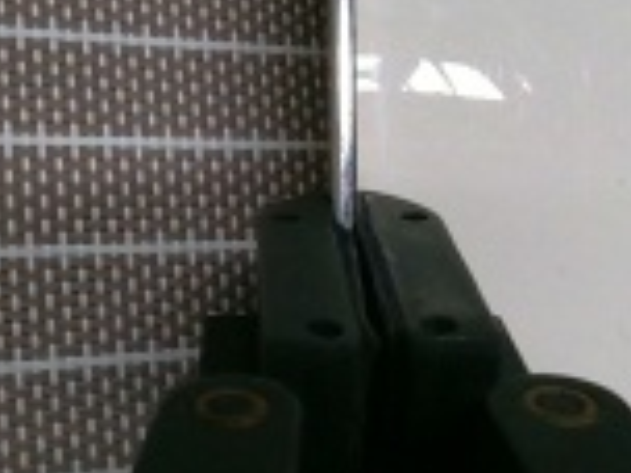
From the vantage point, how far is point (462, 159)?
0.122m

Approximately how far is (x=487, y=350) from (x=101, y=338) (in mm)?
49

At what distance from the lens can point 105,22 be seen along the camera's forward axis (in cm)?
10.6

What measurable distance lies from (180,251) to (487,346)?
4.9 cm

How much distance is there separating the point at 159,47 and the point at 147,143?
1.2 cm

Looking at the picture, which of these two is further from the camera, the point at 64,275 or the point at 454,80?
the point at 454,80

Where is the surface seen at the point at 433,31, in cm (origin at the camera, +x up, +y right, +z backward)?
(2.8, 1.6, -12.3)

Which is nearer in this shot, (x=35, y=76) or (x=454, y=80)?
(x=35, y=76)

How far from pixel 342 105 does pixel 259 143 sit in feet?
0.069

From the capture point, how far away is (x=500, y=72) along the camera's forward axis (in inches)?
4.98

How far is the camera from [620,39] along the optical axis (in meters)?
0.137

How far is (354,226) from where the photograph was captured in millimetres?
87

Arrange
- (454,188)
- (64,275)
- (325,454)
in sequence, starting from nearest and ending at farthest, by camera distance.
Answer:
(325,454) < (64,275) < (454,188)

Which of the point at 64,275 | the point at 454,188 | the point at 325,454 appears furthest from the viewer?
the point at 454,188

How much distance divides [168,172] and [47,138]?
0.014 metres

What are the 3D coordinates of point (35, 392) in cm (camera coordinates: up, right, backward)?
(-1.7, -3.0, -9.5)

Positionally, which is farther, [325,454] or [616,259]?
[616,259]

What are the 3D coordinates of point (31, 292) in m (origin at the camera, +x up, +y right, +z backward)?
(-0.006, -0.031, -0.097)

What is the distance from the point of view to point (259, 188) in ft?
0.365

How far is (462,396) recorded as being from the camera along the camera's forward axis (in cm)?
6.7

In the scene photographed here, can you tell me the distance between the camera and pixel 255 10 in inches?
4.54

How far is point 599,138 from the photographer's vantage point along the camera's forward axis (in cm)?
13.2

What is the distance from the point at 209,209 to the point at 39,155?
0.068 feet
